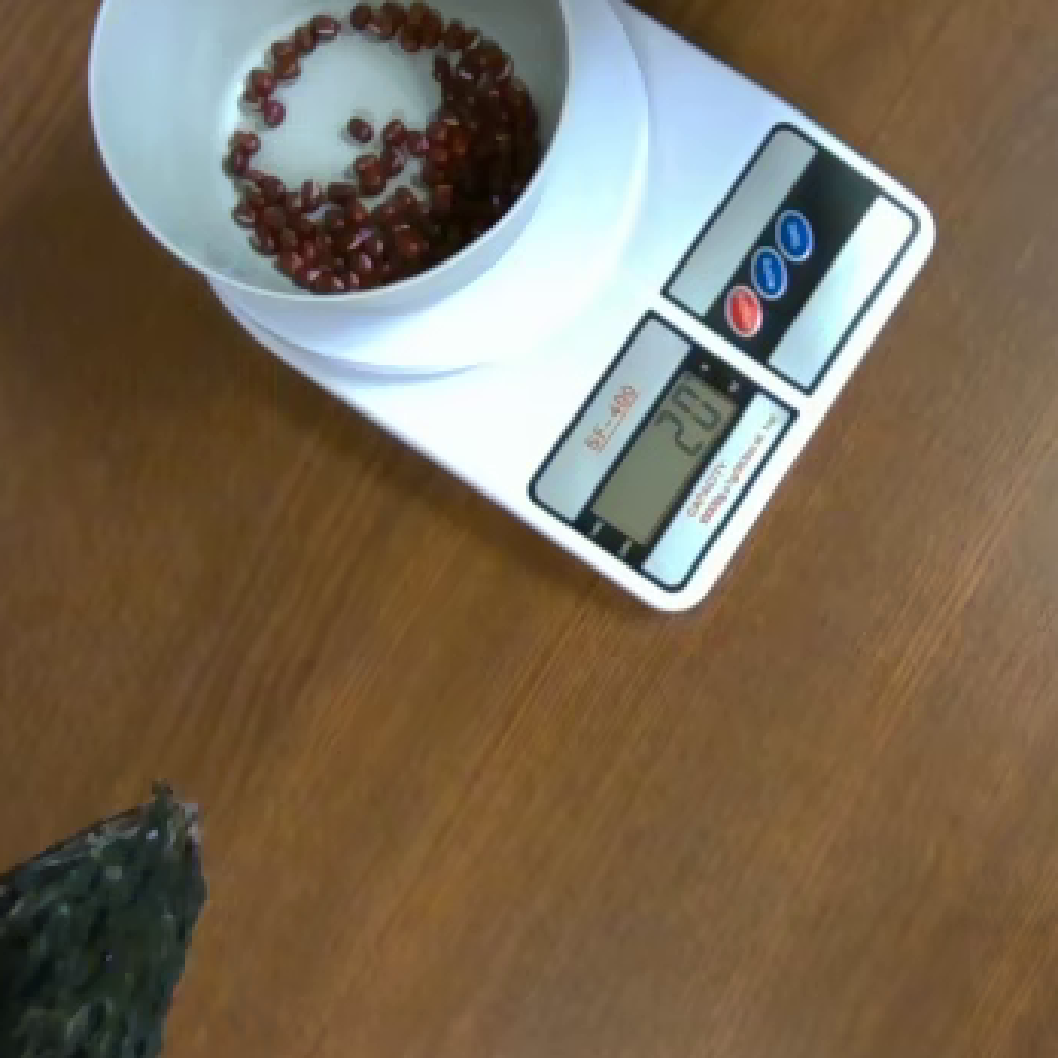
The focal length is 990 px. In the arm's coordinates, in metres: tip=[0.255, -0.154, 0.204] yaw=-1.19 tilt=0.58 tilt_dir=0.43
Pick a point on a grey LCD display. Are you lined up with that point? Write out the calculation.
Grey LCD display: pixel (688, 421)
Spot straight below the gripper: (689, 721)
Error right in the picture: about -0.001 m
Error up in the picture: about 0.091 m
Picture right, in the arm's axes = (cos(yaw), sin(yaw)) = (cos(-1.19), sin(-1.19)) = (0.372, -0.928)
Picture up, in the arm's axes = (-sin(yaw), cos(yaw)) = (0.928, 0.372)
Move = error right * picture right + error up * picture up = -0.001 * (0.372, -0.928) + 0.091 * (0.928, 0.372) = (0.084, 0.035) m
Goal = tip + move = (0.255, -0.154) + (0.084, 0.035) = (0.339, -0.119) m
Distance to move = sqrt(0.084^2 + 0.035^2) = 0.091 m
Lined up (within 0.02 m)? 0.091 >= 0.02, so no
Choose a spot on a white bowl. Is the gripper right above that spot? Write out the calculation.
White bowl: pixel (190, 25)
Spot straight below the gripper: (689, 721)
Error right in the picture: about -0.134 m
Error up in the picture: about 0.186 m
Picture right, in the arm's axes = (cos(yaw), sin(yaw)) = (cos(-1.19), sin(-1.19)) = (0.372, -0.928)
Picture up, in the arm's axes = (-sin(yaw), cos(yaw)) = (0.928, 0.372)
Move = error right * picture right + error up * picture up = -0.134 * (0.372, -0.928) + 0.186 * (0.928, 0.372) = (0.123, 0.194) m
Goal = tip + move = (0.255, -0.154) + (0.123, 0.194) = (0.378, 0.040) m
Distance to move = sqrt(0.123^2 + 0.194^2) = 0.230 m
Lined up (within 0.02 m)? 0.230 >= 0.02, so no
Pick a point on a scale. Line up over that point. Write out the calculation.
Scale: pixel (703, 278)
Spot straight below the gripper: (689, 721)
Error right in the picture: about 0.004 m
Error up in the picture: about 0.135 m
Picture right, in the arm's axes = (cos(yaw), sin(yaw)) = (cos(-1.19), sin(-1.19)) = (0.372, -0.928)
Picture up, in the arm's axes = (-sin(yaw), cos(yaw)) = (0.928, 0.372)
Move = error right * picture right + error up * picture up = 0.004 * (0.372, -0.928) + 0.135 * (0.928, 0.372) = (0.127, 0.047) m
Goal = tip + move = (0.255, -0.154) + (0.127, 0.047) = (0.382, -0.107) m
Distance to move = sqrt(0.127^2 + 0.047^2) = 0.135 m
Already lined up (within 0.02 m)? 0.135 >= 0.02, so no
